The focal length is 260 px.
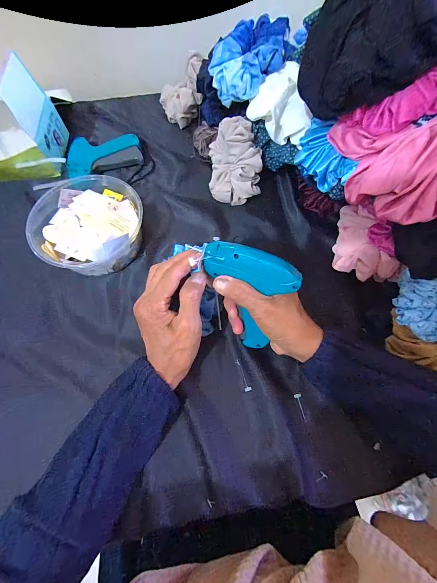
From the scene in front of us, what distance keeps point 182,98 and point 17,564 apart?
60.1cm

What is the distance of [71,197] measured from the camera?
1.195 ft

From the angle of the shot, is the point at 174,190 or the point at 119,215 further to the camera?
the point at 174,190

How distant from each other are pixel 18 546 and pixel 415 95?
1.602 ft

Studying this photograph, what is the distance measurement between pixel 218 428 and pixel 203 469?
4.1 centimetres

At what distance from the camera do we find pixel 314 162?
0.294 meters

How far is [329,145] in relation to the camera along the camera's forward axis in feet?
0.932

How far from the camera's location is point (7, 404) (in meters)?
0.324

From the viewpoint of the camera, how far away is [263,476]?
0.271 metres

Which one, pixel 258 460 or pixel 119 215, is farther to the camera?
pixel 119 215

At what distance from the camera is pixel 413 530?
0.843ft

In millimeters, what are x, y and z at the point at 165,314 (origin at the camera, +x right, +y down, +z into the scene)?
(-52, 23, 255)

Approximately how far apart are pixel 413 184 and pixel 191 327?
0.785ft

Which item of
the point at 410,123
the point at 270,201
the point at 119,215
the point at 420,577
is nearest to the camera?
the point at 420,577

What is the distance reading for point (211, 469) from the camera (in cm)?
27.5

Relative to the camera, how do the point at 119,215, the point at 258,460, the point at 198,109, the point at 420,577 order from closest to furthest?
the point at 420,577 → the point at 258,460 → the point at 119,215 → the point at 198,109

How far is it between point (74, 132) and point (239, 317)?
1.516ft

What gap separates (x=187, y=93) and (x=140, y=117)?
113 mm

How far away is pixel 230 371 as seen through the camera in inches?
12.28

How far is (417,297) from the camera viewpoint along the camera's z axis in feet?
0.877

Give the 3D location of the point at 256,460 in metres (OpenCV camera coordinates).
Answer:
(0.040, 0.179, 0.276)

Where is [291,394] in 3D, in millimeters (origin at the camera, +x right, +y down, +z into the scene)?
(87, 121, 306)

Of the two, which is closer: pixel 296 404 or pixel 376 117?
pixel 376 117
